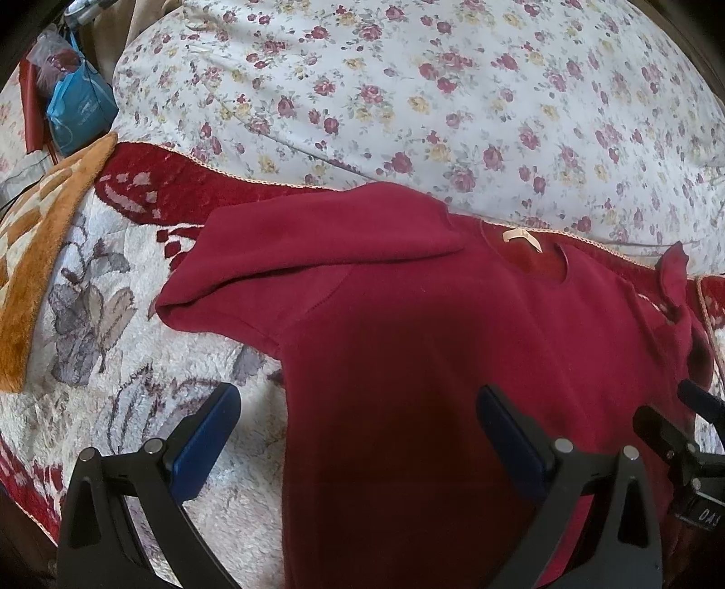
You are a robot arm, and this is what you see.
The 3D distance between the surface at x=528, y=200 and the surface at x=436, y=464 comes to 31.5 cm.
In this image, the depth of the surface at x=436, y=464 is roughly 11.1 cm.
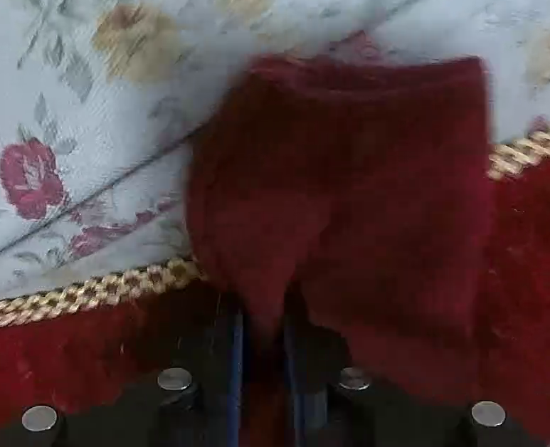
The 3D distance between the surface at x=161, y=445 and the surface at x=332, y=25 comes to 9.3 cm.
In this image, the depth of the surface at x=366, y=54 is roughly 9.6 cm.
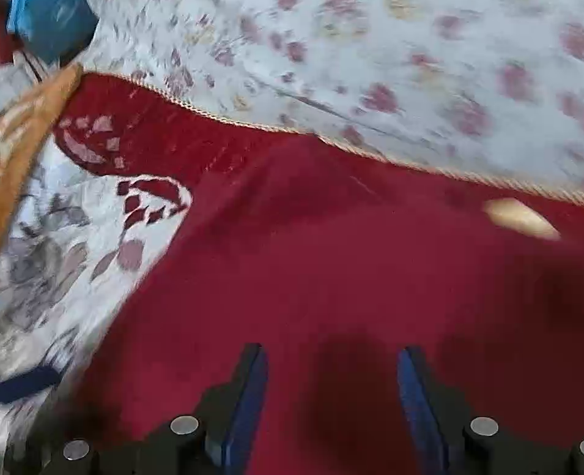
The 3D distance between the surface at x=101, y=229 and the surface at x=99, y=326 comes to 15.1 cm.
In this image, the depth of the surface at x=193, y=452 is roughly 7.2 cm.
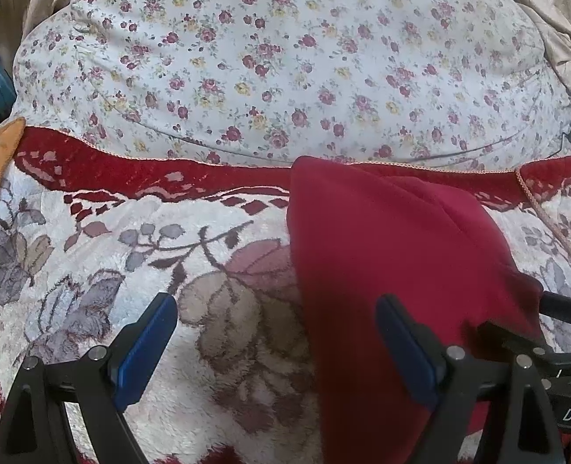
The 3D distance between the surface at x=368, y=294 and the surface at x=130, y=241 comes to 23.1 cm.
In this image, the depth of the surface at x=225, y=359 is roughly 17.0 cm.
